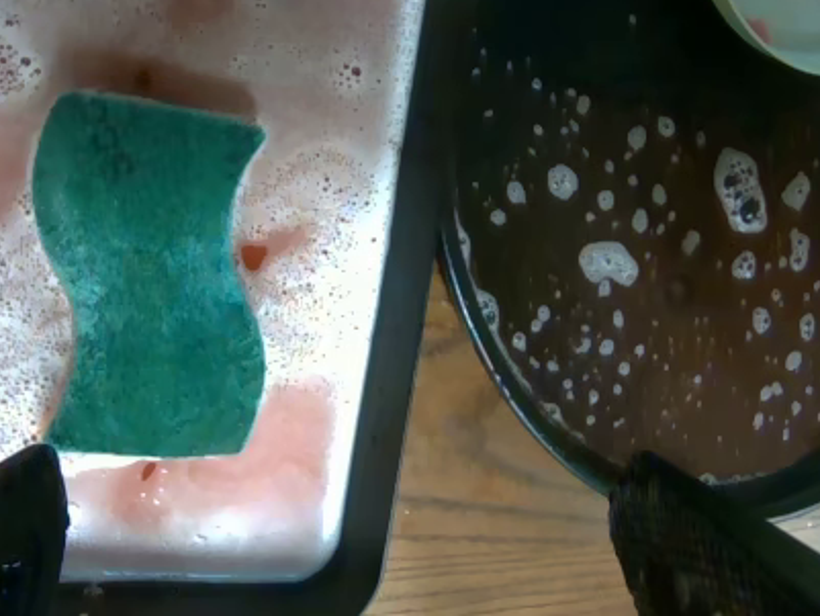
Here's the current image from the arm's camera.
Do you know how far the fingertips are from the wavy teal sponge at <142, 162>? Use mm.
The fingertips are 144 mm from the wavy teal sponge at <142, 162>.
